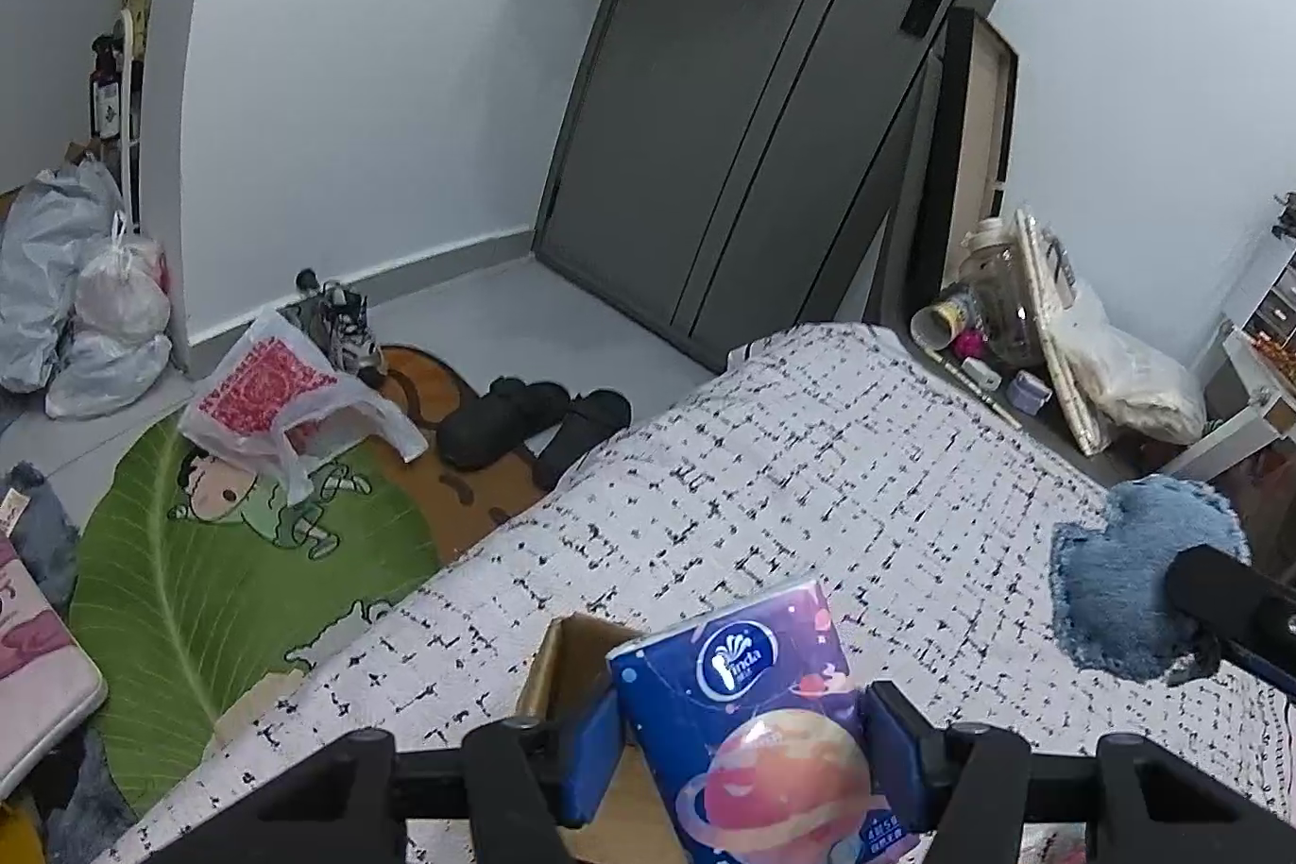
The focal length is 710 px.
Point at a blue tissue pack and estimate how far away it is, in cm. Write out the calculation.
Pixel: (742, 704)
Opposite edges: (660, 792), (861, 717)
Size in pixels = √((861 − 660)² + (792 − 717)²) = 215 px
Physical size ≈ 4.3 cm
Depth = focal length × physical size / size in pixels = 710 × 4.3 / 215 = 14.2 cm
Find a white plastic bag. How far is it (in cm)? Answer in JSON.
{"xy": [275, 410], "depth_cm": 82.5}
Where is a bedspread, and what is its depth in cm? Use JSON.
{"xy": [827, 457], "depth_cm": 57.0}
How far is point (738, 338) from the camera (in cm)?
142.3
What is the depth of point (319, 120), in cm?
84.6
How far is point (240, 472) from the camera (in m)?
0.831
